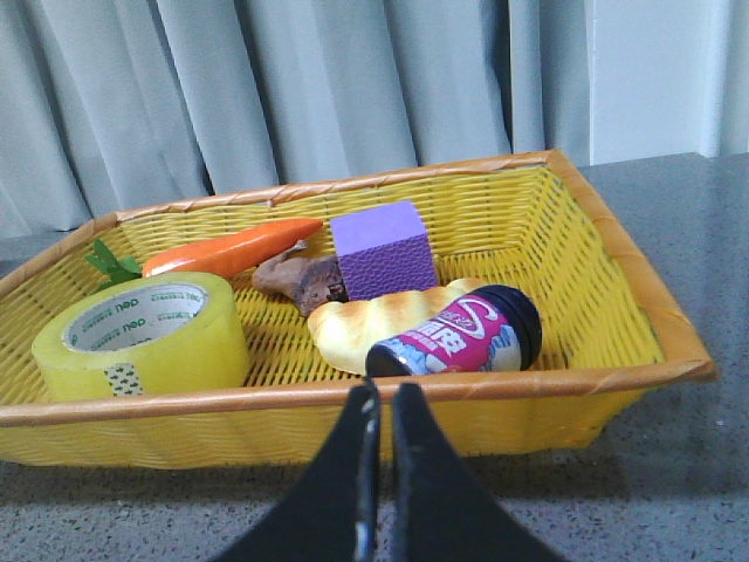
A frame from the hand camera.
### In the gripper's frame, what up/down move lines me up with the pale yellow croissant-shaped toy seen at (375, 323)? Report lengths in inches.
2.7 in down

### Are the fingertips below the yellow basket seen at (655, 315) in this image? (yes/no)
yes

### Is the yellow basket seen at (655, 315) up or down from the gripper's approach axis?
down

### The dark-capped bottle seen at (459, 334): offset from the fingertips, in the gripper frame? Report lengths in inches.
1.5 in to the right, then 2.1 in down, then 5.6 in forward

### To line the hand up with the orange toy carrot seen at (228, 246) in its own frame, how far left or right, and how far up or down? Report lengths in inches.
4.5 in to the left, then 2.8 in down

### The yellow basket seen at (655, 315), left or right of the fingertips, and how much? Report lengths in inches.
4.2 in to the right

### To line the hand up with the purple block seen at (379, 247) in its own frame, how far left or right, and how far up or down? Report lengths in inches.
0.1 in to the right, then 1.6 in down

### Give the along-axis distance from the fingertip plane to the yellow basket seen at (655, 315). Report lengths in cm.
~10.2 cm

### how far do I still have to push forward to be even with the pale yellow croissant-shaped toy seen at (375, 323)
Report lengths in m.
~0.185 m

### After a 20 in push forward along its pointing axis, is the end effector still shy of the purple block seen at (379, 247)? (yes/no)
no

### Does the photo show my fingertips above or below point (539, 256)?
below

